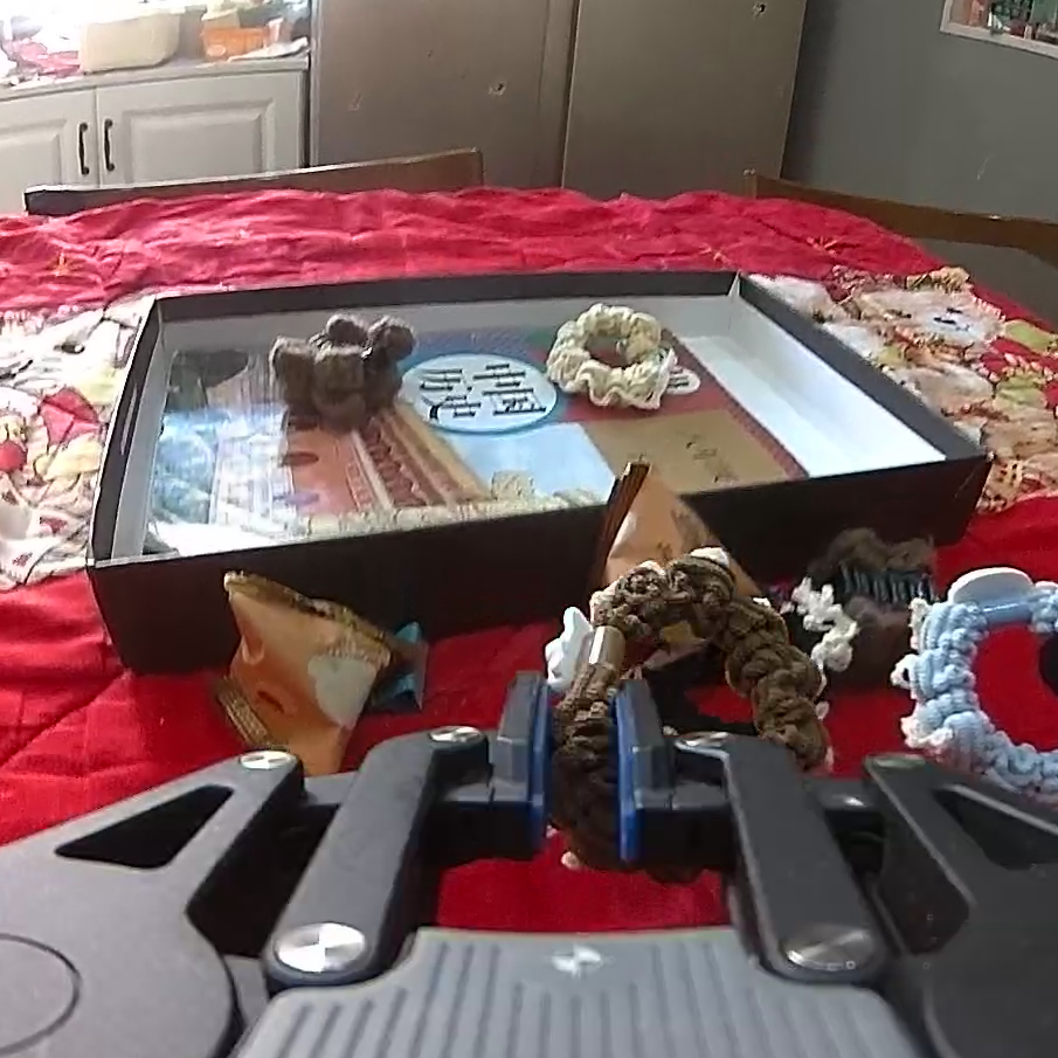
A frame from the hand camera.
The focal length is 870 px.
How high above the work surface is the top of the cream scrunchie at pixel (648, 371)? about 2.8 centimeters
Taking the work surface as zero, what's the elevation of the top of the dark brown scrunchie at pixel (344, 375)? about 3.5 centimeters
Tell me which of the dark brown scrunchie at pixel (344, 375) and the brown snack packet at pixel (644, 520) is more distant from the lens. the dark brown scrunchie
